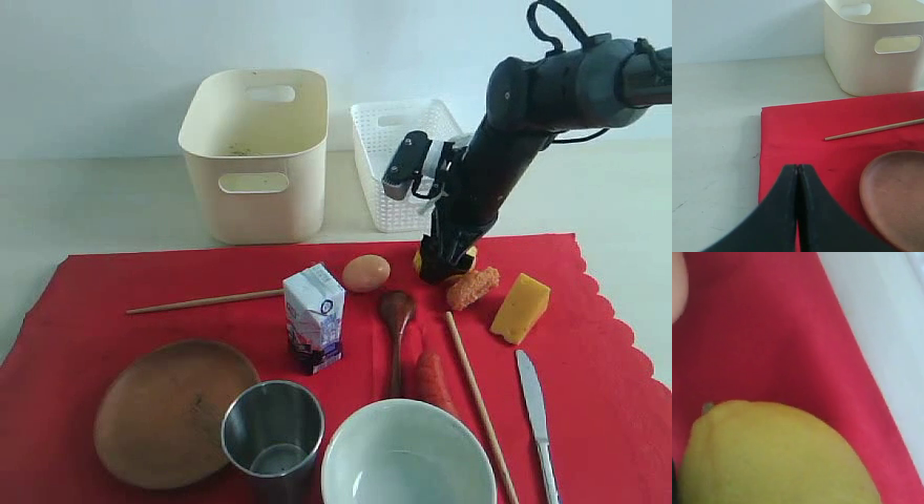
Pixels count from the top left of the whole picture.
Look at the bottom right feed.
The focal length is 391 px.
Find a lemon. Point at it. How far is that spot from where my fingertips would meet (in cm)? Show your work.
Where the fingertips would meet: pixel (806, 486), depth ≈ 12.0 cm
Lemon: pixel (779, 495), depth ≈ 9.9 cm
Ahead = object depth − fingertip depth = 9.9 − 12.0 = -2.1 cm
Right of the fingertips ≈ -0.7 cm
Down from the fingertips ≈ -0.4 cm
Straight-line distance = √(ahead² + right² + down²) = √((-2.1)² + (-0.7)² + (-0.4)²) = 2.2 cm
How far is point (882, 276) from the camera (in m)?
0.152
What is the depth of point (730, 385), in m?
0.141
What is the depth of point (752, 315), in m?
0.139
